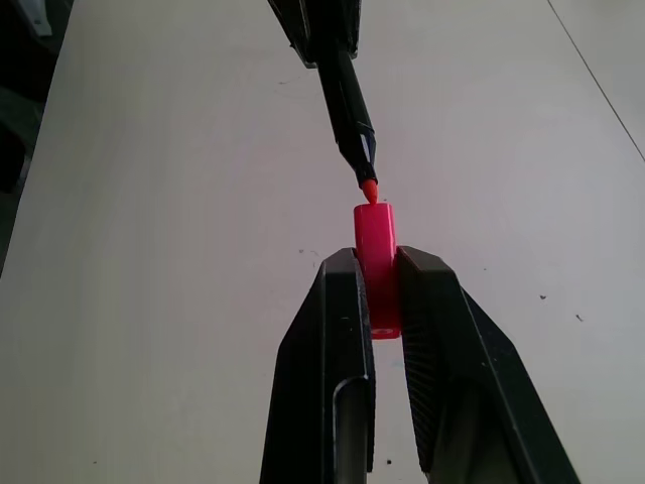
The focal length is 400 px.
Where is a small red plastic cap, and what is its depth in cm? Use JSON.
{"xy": [373, 219], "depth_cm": 10.0}
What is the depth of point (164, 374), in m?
0.170
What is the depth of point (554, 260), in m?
0.221
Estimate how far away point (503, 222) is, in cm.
23.0
